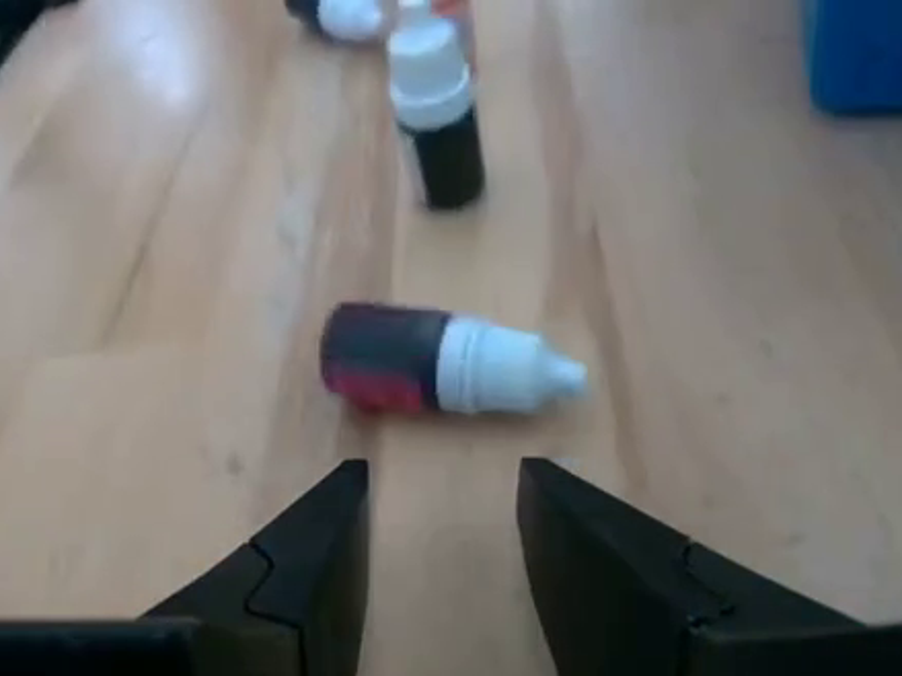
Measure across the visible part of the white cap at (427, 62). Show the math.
Physical span ≈ 1.6 cm
Opposite edges: (388, 66), (464, 59)
Span in the image = sqrt((464 - 388)^2 + (66 - 59)^2) = 76 px
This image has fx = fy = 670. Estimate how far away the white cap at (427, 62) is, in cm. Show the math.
Depth = focal length * physical span / span in the image = 670 * 1.6 / 76 = 14.1 cm
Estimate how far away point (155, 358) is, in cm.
16.0
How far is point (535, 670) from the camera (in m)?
0.100
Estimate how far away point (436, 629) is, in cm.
10.7
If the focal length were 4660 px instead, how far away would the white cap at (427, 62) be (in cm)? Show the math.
Depth = focal length * physical span / span in the image = 4660 * 1.6 / 76 = 98.1 cm
